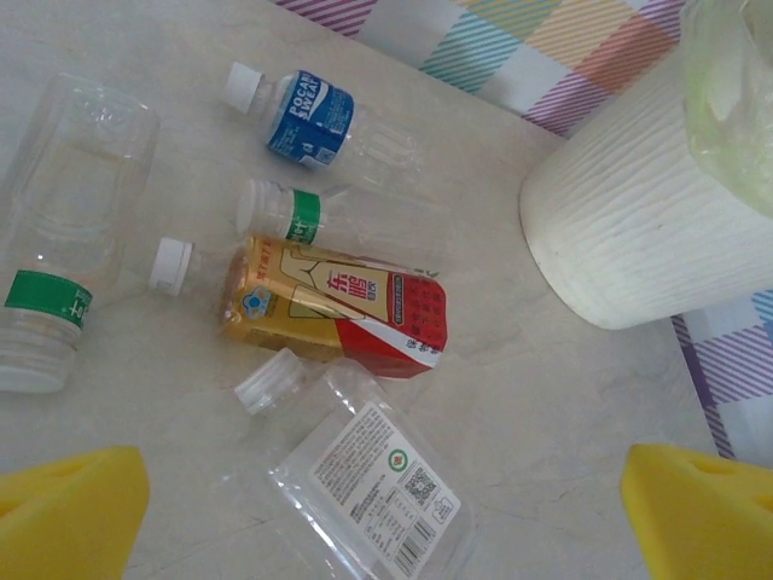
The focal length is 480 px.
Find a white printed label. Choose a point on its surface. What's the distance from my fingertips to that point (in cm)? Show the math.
Where the fingertips would meet: at (383, 471), depth ≈ 9.3 cm
White printed label: at (379, 482), depth ≈ 26.3 cm
Ahead = object depth − fingertip depth = 26.3 − 9.3 = 17.0 cm
Right of the fingertips ≈ -0.1 cm
Down from the fingertips ≈ 7.1 cm
Distance = √(ahead² + right² + down²) = √(17.0² + (-0.1)² + 7.1²) = 18.4 cm
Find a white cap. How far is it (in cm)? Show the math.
Pixel: (243, 81)
Edge pixels: (232, 107), (248, 68)
Size in pixels = √((248 − 232)² + (107 − 68)²) = 42 px
Physical size ≈ 3.0 cm
Distance from the camera = focal length × physical size / size in pixels = 480 × 3.0 / 42 = 34.3 cm
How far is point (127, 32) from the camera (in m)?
0.35
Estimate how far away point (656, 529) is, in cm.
8.4
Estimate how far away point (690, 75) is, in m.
0.36
